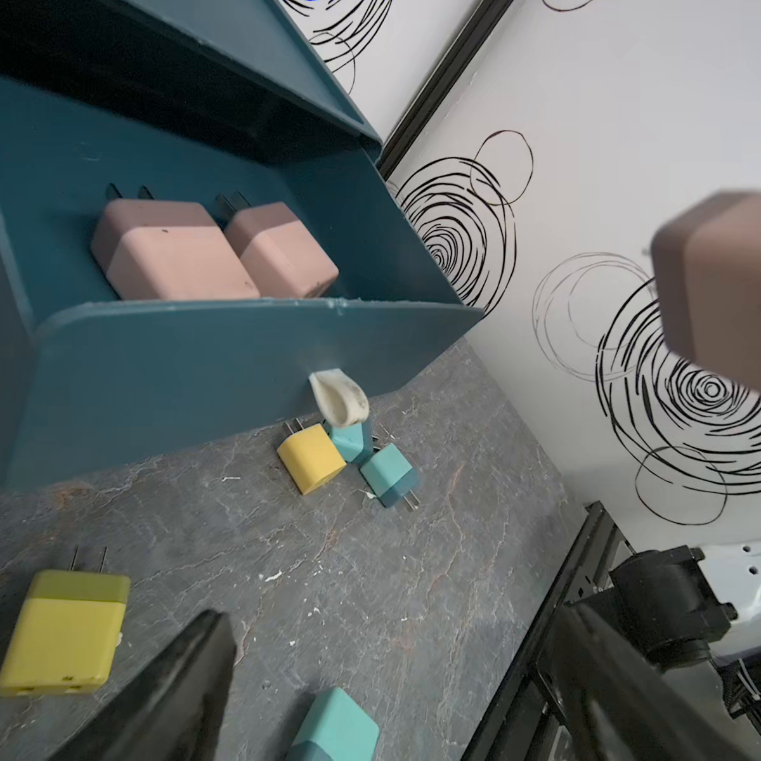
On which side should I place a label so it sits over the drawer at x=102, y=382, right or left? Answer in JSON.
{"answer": "left"}
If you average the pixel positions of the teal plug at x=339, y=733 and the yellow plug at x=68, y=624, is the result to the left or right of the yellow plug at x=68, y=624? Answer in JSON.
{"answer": "right"}
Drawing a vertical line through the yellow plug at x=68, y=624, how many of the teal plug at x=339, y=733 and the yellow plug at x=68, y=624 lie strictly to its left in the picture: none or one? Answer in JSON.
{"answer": "none"}
